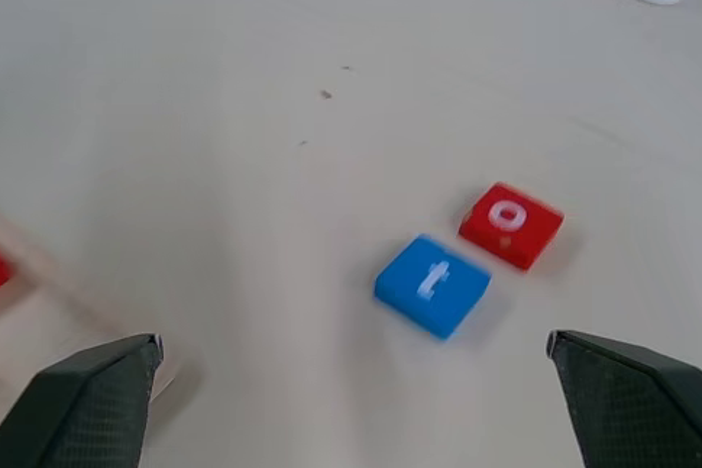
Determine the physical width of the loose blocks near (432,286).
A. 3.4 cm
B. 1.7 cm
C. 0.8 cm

A

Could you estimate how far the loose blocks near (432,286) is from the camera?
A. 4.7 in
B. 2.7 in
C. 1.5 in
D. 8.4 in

D

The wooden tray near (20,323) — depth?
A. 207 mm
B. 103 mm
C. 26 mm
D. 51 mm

A

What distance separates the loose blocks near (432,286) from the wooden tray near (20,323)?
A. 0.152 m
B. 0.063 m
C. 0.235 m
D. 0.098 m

A

